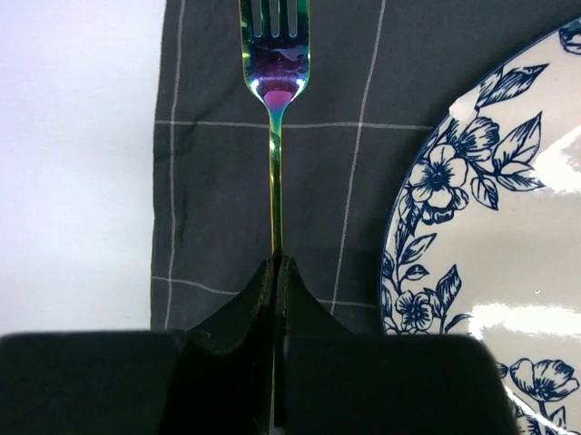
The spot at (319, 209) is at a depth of 176 millimeters.
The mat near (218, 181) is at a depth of 188 millimeters.
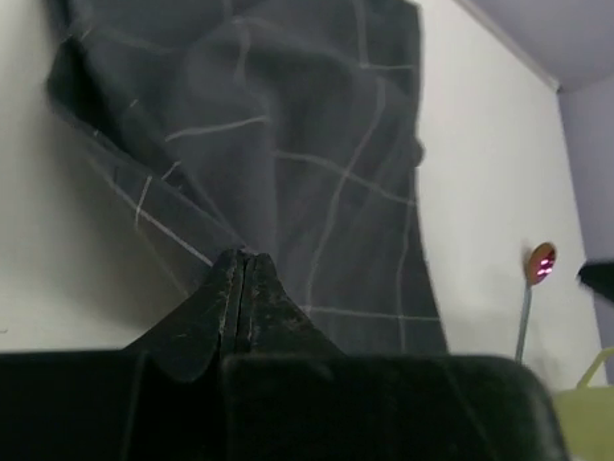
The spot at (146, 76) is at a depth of 268 millimeters.
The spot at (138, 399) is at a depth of 40 millimeters.
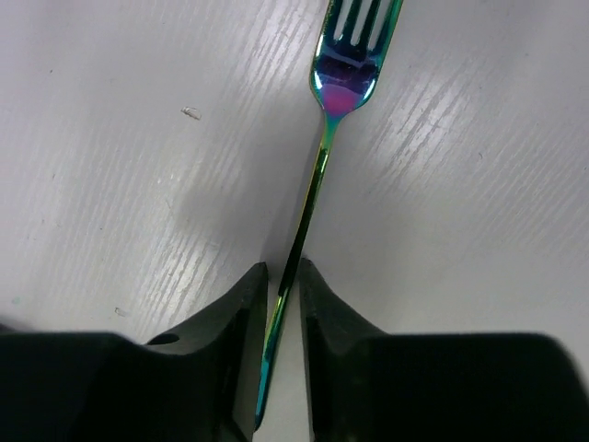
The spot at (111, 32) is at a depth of 121 millimeters.
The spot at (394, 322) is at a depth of 153 millimeters.
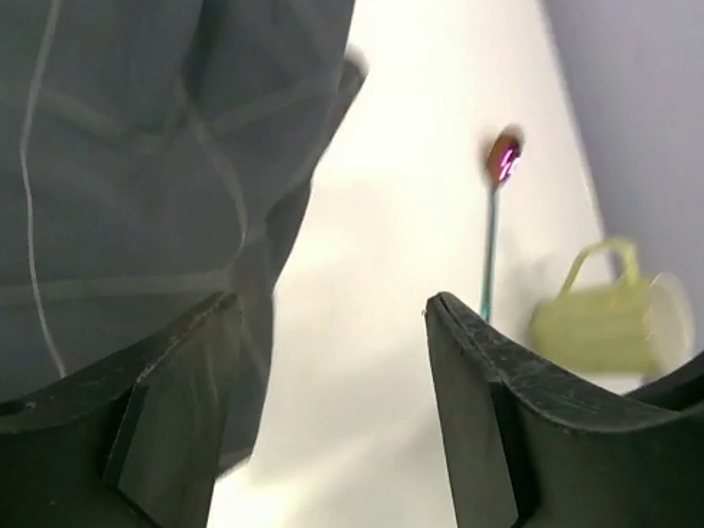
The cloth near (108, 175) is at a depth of 285 millimeters.
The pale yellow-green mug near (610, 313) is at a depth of 456 millimeters.
